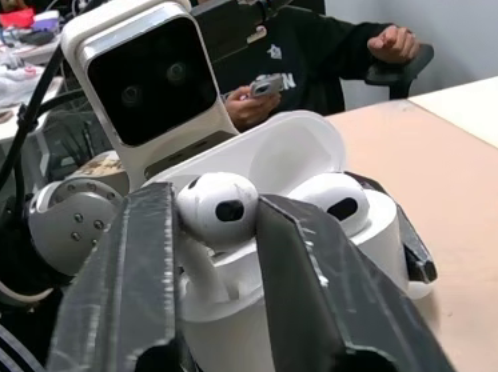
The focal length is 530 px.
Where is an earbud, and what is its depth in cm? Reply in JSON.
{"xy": [216, 206], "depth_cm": 9.7}
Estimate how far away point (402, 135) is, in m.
0.59
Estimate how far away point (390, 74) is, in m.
1.08
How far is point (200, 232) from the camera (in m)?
0.10
